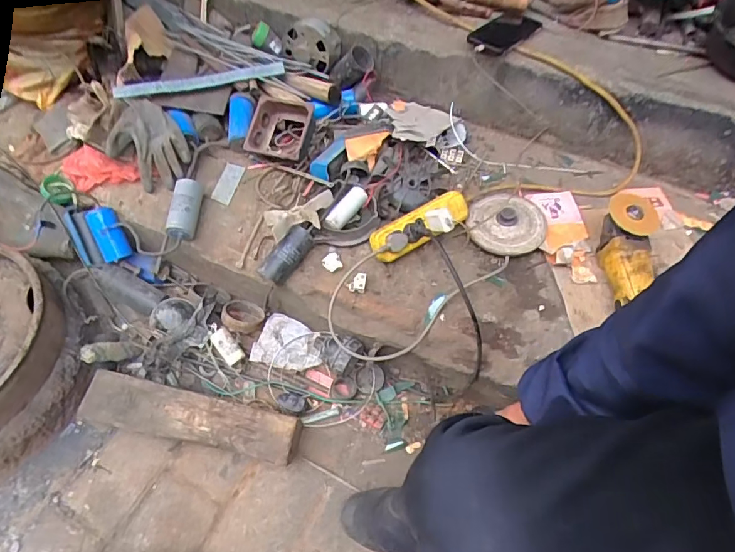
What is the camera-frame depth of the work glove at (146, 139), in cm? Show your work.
Opposite edges: (119, 116), (183, 177)
True size across the line of sight: about 18.0 cm
Size in the image = sqrt((183 - 119)^2 + (177 - 116)^2) = 88 px
Focal length: about 470 px
Distance = focal length * true size / size in the image = 470 * 18.0 / 88 = 96.1 cm
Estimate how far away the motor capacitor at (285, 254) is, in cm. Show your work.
Opposite edges: (308, 228), (268, 280)
True size across the line of sight: about 11.5 cm
Size in the image = sqrt((308 - 268)^2 + (280 - 228)^2) = 66 px
Distance = focal length * true size / size in the image = 470 * 11.5 / 66 = 81.9 cm
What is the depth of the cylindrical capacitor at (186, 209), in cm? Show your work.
Opposite edges: (191, 179), (178, 237)
True size across the line of sight: about 11.2 cm
Size in the image = sqrt((191 - 178)^2 + (237 - 179)^2) = 59 px
Distance = focal length * true size / size in the image = 470 * 11.2 / 59 = 89.2 cm
